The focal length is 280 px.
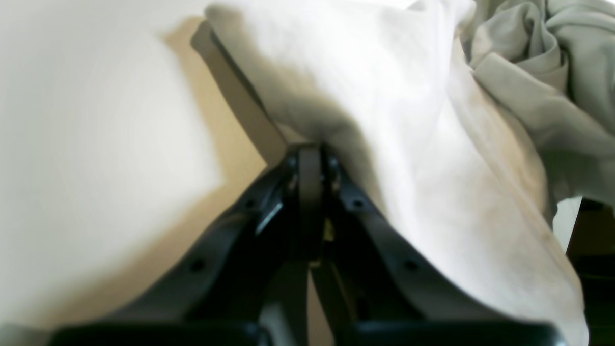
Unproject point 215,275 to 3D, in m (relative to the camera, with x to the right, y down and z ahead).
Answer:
(-0.020, 0.022, 0.060)

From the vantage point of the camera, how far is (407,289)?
0.058 meters

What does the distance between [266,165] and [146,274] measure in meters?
0.060

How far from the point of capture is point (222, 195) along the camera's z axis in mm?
110

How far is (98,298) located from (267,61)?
0.102m

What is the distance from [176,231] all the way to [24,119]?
0.057 m

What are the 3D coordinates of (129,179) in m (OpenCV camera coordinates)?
(-0.062, 0.002, 0.095)

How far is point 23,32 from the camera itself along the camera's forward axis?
85 mm

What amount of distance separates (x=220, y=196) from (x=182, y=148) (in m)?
0.023

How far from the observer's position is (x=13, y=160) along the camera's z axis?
8.1cm

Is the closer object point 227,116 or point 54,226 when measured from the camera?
point 54,226

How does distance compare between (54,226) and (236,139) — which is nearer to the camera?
(54,226)

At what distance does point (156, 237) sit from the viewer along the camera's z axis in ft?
0.316

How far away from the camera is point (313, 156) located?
4.32 inches

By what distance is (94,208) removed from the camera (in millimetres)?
89

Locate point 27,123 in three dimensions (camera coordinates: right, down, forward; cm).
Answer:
(-8.6, -1.5, 8.4)

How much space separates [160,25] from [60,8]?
0.030 m

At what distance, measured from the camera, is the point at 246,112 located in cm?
11.9

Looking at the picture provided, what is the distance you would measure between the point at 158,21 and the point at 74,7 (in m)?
0.026

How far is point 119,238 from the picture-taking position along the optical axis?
9.1cm
